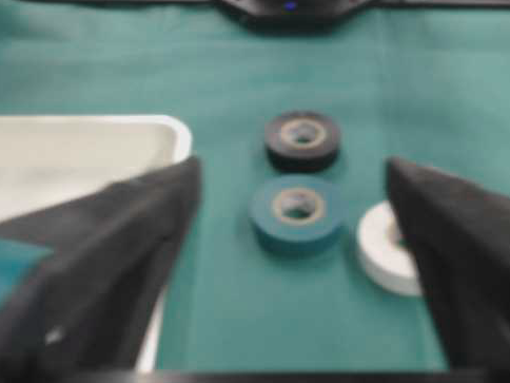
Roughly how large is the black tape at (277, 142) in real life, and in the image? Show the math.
True size ≈ 6.4 cm
Opposite edges: (265, 141), (339, 141)
Size in the image = 339 − 265 = 74 px
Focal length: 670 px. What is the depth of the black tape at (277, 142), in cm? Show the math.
Depth = focal length × true size / size in the image = 670 × 6.4 / 74 = 57.9 cm
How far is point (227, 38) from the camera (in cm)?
74.3
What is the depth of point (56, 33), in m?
0.754
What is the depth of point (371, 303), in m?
0.464
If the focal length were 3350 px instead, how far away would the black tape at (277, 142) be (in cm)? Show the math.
Depth = focal length × true size / size in the image = 3350 × 6.4 / 74 = 289.7 cm
